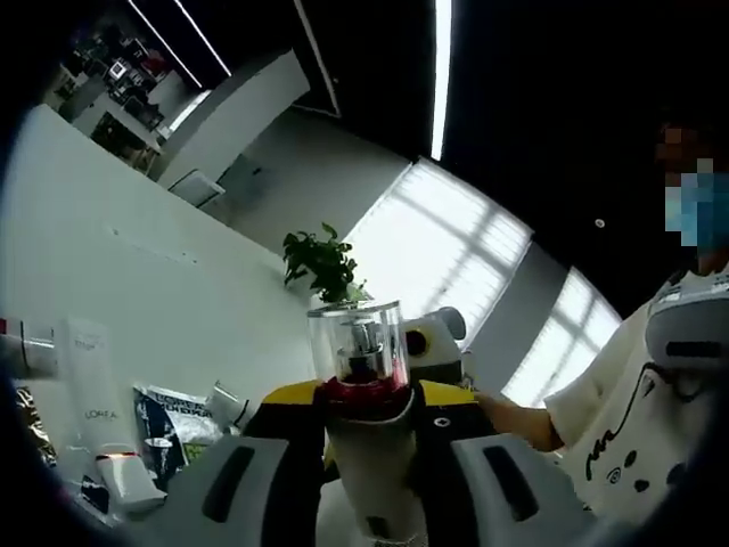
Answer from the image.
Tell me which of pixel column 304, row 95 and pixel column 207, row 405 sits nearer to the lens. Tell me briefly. The closer one is pixel column 207, row 405.
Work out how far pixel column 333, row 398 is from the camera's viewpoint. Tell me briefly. That's 9 centimetres.
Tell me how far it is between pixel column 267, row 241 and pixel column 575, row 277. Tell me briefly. About 390 centimetres, straight-line.
